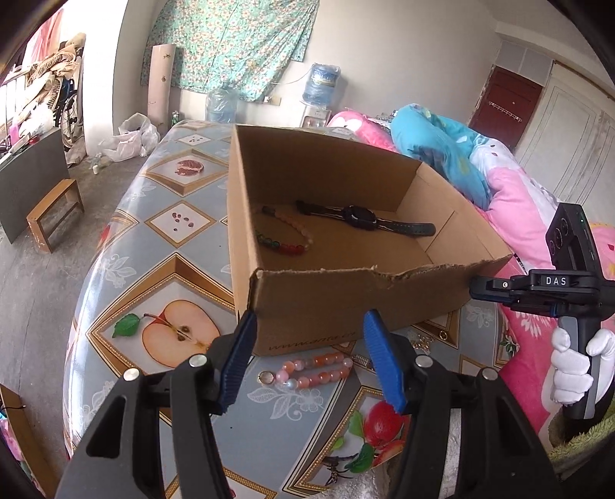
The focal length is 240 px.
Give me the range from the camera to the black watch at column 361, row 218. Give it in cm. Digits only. 33.1
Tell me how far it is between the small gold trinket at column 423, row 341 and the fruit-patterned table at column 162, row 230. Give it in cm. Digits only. 32.1
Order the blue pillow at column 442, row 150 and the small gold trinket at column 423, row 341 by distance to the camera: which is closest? small gold trinket
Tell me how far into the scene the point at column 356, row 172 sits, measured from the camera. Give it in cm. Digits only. 31.6
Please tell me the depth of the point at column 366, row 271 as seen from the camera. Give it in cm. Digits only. 12.1
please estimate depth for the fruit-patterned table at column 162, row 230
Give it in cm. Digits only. 23.3
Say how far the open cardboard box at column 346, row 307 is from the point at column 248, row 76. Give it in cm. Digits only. 209.8
